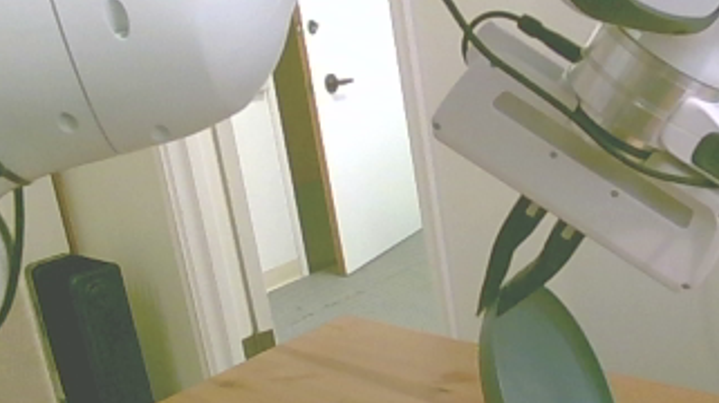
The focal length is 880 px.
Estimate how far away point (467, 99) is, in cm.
55.0
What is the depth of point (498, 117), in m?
0.549
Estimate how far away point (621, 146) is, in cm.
52.2
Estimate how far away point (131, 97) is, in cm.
34.8
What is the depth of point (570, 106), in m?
0.534
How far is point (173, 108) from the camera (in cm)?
36.0
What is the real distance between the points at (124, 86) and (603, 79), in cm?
26.6
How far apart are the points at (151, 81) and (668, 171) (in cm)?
30.0
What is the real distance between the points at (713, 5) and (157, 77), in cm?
26.6
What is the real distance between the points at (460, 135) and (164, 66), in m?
0.242
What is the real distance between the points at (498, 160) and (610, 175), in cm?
7.1
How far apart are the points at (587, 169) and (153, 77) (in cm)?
28.1
